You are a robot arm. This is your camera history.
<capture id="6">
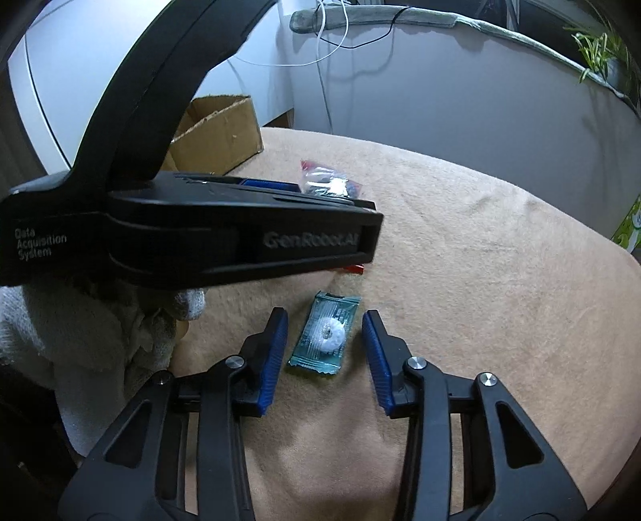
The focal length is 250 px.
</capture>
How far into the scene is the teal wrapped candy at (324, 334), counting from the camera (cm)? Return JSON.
{"estimate_cm": 12.0}
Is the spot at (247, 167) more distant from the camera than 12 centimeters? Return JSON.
{"estimate": true}
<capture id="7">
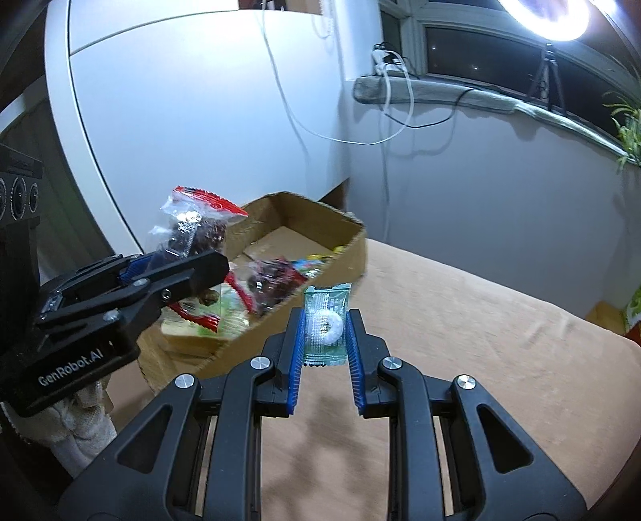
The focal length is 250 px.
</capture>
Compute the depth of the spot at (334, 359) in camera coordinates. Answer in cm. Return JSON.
{"estimate_cm": 11.2}
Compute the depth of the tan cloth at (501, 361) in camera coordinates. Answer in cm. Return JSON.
{"estimate_cm": 17.7}
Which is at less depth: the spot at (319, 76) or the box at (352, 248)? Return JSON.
{"estimate": "box at (352, 248)"}
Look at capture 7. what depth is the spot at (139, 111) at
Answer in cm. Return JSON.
{"estimate_cm": 23.7}
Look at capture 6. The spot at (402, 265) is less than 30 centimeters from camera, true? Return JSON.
{"estimate": true}
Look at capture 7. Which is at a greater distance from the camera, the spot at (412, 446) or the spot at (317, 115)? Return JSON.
{"estimate": "spot at (317, 115)"}
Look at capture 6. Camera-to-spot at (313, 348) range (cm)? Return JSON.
{"estimate_cm": 11.7}
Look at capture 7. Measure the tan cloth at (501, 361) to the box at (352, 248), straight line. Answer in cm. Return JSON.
{"estimate_cm": 19.1}
